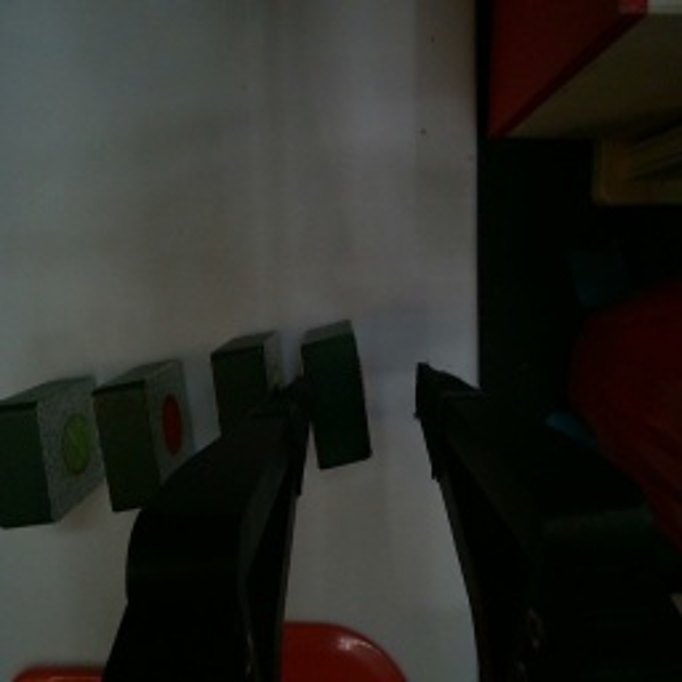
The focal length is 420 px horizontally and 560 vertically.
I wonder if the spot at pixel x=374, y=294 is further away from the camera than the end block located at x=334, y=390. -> Yes.
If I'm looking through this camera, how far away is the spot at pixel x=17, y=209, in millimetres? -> Somewhere near 176 mm.
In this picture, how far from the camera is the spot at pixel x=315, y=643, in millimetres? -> Somewhere near 194 mm.
